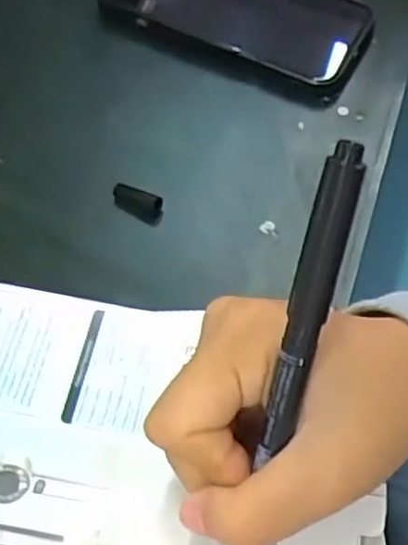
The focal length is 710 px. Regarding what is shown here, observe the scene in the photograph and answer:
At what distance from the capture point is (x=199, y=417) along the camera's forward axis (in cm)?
19.4

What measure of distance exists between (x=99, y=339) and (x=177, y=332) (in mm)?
31

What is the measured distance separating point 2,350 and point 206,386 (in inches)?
4.32

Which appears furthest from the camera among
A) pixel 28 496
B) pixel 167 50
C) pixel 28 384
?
pixel 167 50

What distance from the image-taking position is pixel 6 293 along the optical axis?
0.29 meters

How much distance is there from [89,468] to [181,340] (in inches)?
2.47

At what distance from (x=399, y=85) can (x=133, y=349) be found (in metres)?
0.23

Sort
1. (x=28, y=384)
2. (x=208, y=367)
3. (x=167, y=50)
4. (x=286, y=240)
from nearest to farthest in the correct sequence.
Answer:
(x=208, y=367), (x=28, y=384), (x=286, y=240), (x=167, y=50)

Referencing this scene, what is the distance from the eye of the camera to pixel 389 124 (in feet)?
1.24

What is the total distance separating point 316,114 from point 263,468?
0.793ft

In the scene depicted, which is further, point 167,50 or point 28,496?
point 167,50

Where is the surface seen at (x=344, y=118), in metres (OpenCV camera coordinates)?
(0.076, -0.082, 0.389)

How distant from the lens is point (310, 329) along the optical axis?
190 millimetres

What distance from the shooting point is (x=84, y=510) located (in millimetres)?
239

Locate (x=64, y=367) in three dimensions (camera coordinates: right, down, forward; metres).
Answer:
(-0.053, 0.036, 0.271)

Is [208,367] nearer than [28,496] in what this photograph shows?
Yes

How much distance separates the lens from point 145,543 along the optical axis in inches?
9.17

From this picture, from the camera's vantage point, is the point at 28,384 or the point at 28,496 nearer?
the point at 28,496

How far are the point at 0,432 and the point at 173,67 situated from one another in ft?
0.81

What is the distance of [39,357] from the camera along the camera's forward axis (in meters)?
0.27

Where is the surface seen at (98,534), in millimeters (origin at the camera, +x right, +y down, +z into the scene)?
(-36, 88, 234)

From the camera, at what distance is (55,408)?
10.23 inches

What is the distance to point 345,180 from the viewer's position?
0.17 meters
